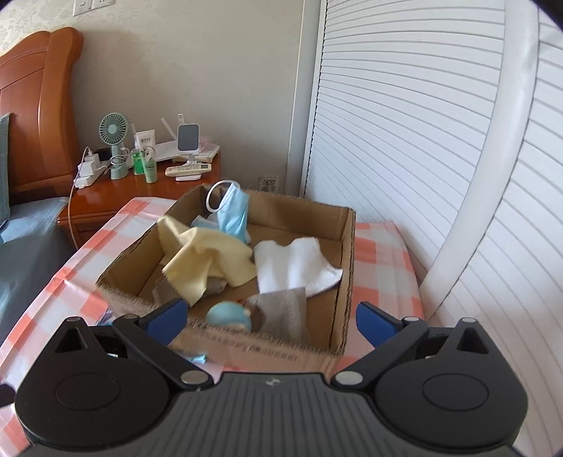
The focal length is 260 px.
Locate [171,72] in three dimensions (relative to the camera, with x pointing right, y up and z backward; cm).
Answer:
(-35.6, 59.6, -73.3)

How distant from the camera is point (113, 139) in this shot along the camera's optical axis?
66.3 centimetres

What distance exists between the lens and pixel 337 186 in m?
0.75

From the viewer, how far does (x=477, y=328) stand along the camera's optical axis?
0.07m

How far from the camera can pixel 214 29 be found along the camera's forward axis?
667 millimetres

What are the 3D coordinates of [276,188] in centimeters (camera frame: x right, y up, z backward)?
(1.7, 22.5, -110.6)

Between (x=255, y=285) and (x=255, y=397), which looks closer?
(x=255, y=397)

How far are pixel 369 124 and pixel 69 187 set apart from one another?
916 mm

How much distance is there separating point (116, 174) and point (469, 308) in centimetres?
93.0

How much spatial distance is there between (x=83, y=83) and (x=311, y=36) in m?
0.85

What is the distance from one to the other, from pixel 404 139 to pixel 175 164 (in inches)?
26.87

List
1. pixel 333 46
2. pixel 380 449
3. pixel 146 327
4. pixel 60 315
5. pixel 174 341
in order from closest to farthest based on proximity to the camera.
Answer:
pixel 380 449 → pixel 146 327 → pixel 174 341 → pixel 60 315 → pixel 333 46

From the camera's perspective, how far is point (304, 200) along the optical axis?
15.52 inches

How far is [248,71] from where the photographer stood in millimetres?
789

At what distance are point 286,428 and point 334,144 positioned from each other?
2.602 feet

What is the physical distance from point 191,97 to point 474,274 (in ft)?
3.14

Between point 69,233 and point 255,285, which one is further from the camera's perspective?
point 69,233

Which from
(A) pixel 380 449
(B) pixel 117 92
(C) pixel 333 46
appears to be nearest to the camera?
(A) pixel 380 449

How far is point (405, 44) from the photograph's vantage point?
1.132ft

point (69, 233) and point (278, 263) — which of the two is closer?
point (278, 263)

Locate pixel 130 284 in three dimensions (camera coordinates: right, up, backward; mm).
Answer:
(-175, -53, -286)

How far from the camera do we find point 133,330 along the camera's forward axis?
0.248ft

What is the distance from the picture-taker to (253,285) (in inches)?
12.73
